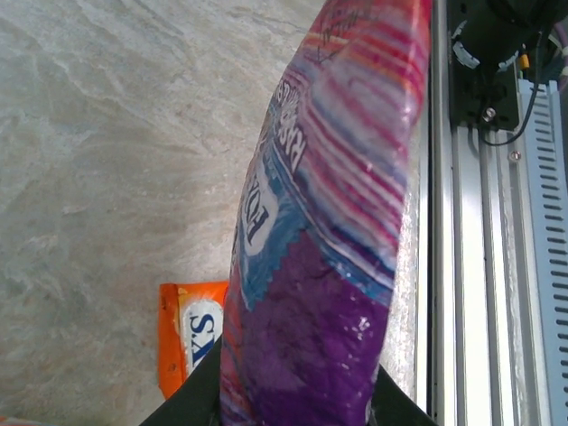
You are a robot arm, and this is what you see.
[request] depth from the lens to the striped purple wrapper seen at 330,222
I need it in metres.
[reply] 0.051 m.
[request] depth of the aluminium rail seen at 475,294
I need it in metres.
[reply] 0.314 m.
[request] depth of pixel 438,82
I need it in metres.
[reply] 0.385 m.
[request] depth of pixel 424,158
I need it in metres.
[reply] 0.360 m.
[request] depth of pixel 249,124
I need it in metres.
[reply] 0.360 m.
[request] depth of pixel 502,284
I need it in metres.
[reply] 0.319 m.
